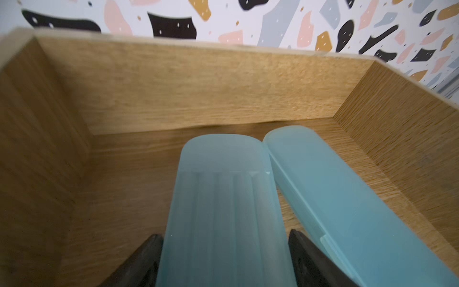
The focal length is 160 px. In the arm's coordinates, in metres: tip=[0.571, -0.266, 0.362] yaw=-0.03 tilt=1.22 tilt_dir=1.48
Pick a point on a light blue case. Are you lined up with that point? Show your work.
Light blue case: pixel (352, 226)
Spot straight below the gripper: (227, 240)
Offset right in the image ≈ 0.088 m
Offset up in the image ≈ 0.011 m
Image right, in the arm's axes = (cos(yaw), sin(yaw)) = (cos(-0.03), sin(-0.03)) = (1.000, -0.030)
Image up, in the arm's axes = (-sin(yaw), cos(yaw)) = (0.030, 1.000)
Move = offset right * image right + offset up * image up = 0.088 * (1.000, -0.030) + 0.011 * (0.030, 1.000) = (0.088, 0.008) m
New position = tip + move = (0.571, -0.266) + (0.088, 0.008) = (0.659, -0.258) m
Length of the move = sqrt(0.088^2 + 0.008^2) = 0.088 m
Lined up (within 0.02 m)? 0.088 >= 0.02, so no
